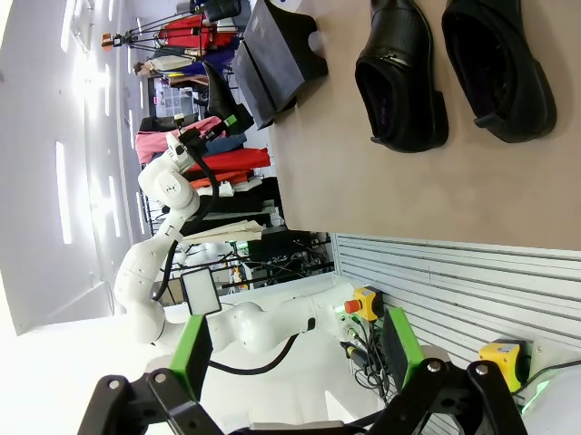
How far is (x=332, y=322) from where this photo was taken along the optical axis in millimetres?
1004

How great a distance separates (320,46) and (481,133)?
1.540ft

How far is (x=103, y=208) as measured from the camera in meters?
4.478

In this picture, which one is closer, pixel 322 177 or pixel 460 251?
pixel 460 251

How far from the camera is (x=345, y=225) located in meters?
0.740

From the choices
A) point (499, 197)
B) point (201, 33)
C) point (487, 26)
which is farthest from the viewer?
point (201, 33)

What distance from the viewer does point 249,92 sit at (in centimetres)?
98.6

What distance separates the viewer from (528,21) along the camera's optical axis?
0.229 metres

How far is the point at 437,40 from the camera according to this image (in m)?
0.364

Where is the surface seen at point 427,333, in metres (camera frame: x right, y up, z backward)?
(0.326, -0.268, -0.722)

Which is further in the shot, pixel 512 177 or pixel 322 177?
pixel 322 177

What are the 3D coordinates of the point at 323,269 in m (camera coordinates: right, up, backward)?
(0.340, -0.514, -3.561)

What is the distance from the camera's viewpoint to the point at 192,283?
1264 millimetres

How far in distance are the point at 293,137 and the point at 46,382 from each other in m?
1.756

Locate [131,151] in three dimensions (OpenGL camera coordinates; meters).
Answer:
(-3.256, 1.431, -6.011)

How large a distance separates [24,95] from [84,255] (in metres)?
2.151

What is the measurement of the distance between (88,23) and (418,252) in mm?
5801

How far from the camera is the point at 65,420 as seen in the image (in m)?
1.108

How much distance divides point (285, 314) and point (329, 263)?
100.14 inches

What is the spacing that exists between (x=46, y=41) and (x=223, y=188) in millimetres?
3246

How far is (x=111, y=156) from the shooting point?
502.9 centimetres

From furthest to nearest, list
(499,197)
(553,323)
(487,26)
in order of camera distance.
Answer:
(553,323) → (499,197) → (487,26)

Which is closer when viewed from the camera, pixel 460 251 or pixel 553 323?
pixel 553 323
